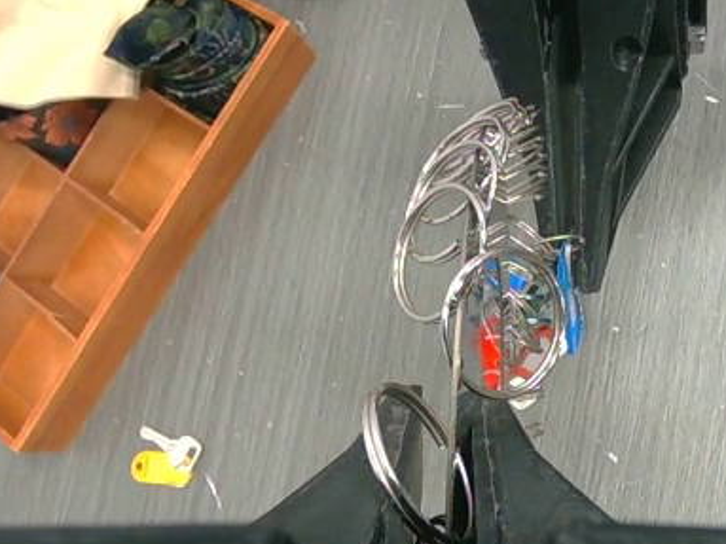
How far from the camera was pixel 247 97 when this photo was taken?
52.3 centimetres

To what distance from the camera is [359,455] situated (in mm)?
107

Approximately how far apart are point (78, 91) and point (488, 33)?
1.247ft

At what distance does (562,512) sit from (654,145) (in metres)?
0.204

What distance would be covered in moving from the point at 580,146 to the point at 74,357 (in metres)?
0.408

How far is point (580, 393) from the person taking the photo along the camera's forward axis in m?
0.448

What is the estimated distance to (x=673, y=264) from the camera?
1.456 feet

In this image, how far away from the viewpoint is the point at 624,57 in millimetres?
204

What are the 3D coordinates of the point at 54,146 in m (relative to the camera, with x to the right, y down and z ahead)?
(-0.215, -0.087, 0.554)

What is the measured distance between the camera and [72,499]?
1.828 ft

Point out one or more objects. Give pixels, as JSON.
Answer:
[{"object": "keyring", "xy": [471, 198]}, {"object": "keys", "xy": [516, 325]}]

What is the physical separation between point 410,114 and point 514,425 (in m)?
0.432

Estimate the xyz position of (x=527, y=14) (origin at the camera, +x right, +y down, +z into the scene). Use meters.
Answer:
(0.046, -0.071, 0.205)

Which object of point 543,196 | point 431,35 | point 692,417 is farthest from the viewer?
point 431,35

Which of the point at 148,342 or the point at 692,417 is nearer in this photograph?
the point at 692,417

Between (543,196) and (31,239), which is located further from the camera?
(31,239)

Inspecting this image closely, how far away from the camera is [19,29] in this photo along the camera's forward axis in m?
0.586

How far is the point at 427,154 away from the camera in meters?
0.515
